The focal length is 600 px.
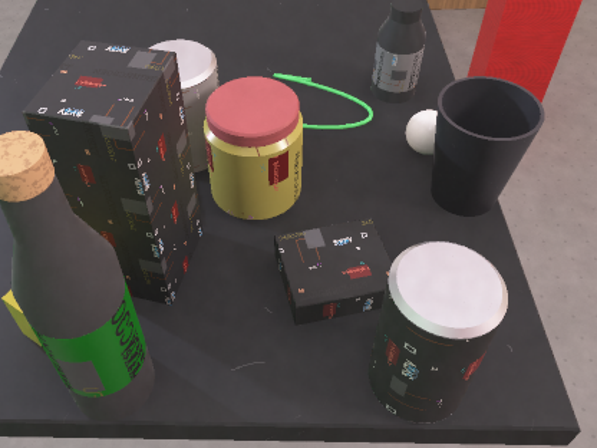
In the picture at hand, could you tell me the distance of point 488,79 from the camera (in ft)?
1.673

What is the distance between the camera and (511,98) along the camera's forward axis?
511 mm

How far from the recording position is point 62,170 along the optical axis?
0.376 meters

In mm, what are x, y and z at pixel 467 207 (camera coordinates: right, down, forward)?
(144, -16, 535)

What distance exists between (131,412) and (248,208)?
19.1 cm

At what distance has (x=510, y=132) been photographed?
526 mm

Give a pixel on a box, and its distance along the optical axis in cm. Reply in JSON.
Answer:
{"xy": [125, 158], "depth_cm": 35.3}

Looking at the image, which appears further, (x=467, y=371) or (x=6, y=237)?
(x=6, y=237)

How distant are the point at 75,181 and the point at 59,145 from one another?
32 mm

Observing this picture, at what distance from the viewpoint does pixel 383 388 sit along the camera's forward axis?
0.415 metres

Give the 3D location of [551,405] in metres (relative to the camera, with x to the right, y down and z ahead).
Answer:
(0.172, 0.123, 0.440)

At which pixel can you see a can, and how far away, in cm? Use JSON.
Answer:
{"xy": [434, 329], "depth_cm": 33.7}

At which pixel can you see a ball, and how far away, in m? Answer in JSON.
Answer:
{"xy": [422, 131], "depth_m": 0.567}

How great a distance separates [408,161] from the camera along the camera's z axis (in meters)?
0.590

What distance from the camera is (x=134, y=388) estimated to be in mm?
404

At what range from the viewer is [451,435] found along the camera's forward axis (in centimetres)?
43.7

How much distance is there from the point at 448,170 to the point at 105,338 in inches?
12.20

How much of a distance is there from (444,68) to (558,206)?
128.0cm
